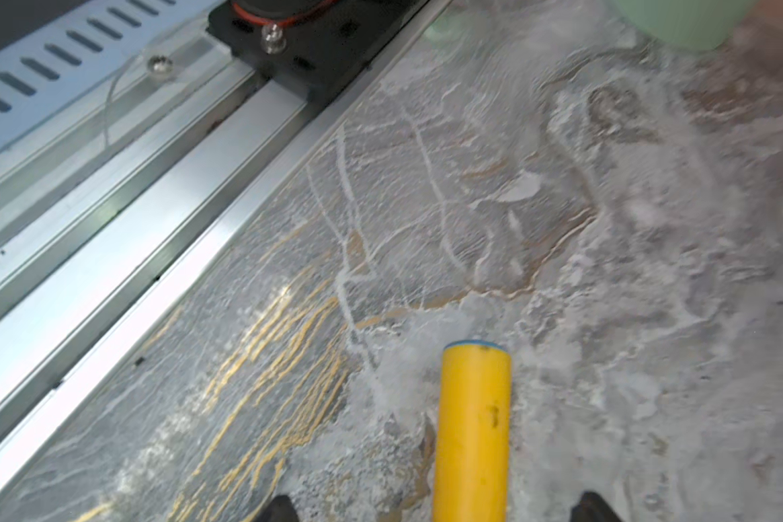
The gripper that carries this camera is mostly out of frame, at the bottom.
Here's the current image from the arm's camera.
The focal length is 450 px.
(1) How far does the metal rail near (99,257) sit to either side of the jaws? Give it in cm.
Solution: Left 12.7 cm
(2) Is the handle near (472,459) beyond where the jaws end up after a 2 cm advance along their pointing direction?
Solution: Yes
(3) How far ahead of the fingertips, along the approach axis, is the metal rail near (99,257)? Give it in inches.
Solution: 3.4 in
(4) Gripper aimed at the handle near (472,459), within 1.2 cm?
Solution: No
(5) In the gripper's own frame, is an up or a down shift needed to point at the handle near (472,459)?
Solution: Down
